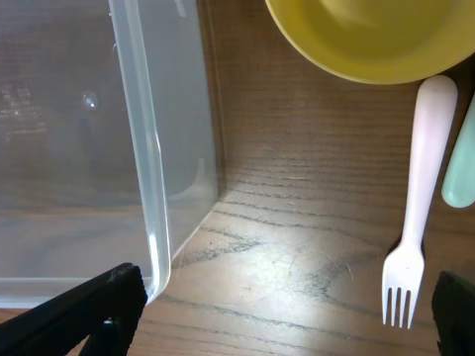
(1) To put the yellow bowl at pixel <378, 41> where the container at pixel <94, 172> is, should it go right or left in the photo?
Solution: left
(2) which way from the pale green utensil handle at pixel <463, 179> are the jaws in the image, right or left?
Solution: left
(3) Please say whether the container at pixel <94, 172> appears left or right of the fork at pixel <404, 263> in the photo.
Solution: left
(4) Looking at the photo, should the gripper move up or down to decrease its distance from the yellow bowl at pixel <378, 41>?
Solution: up
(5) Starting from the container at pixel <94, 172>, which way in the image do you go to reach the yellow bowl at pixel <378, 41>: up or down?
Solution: up
